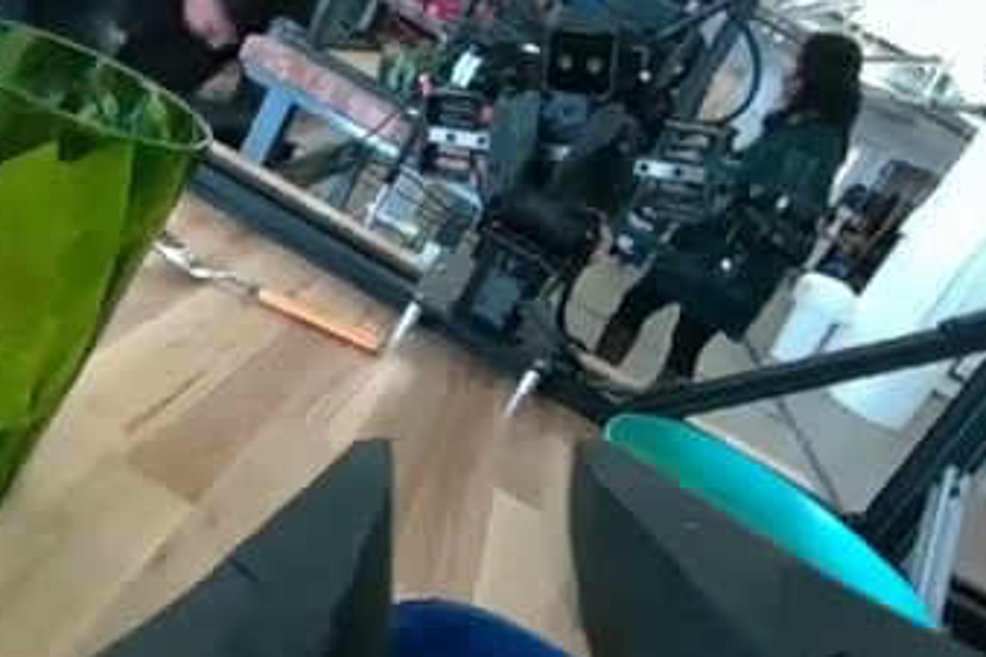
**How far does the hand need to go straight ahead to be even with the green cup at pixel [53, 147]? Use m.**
roughly 0.178 metres

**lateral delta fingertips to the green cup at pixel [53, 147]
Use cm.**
left by 11.3 centimetres

